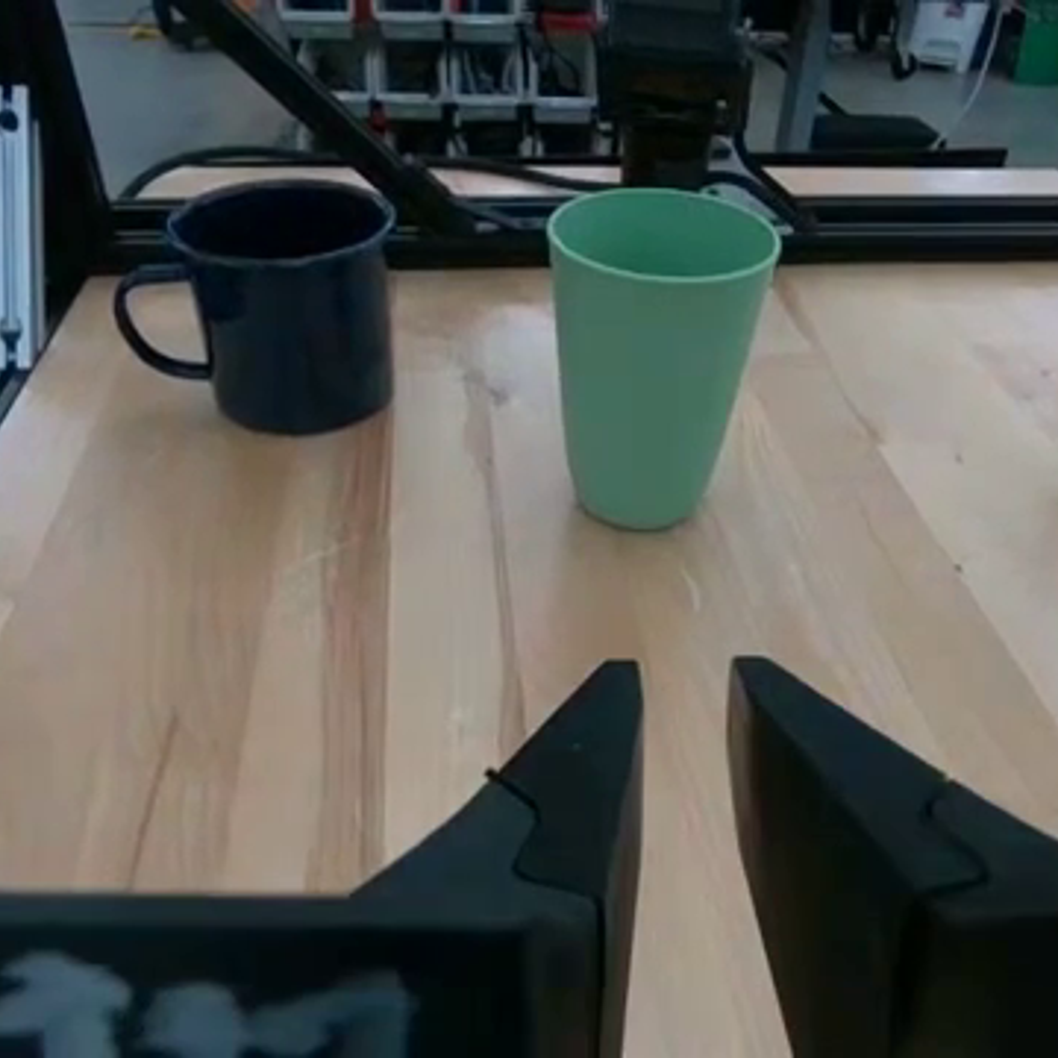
In the horizontal range covered by the black mug and the green cup, is the black mug at the right or left end? Return JSON.

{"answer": "left"}

Which of the green cup or the black mug does not have the other one to its left, from the camera's view? Return JSON.

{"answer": "the black mug"}

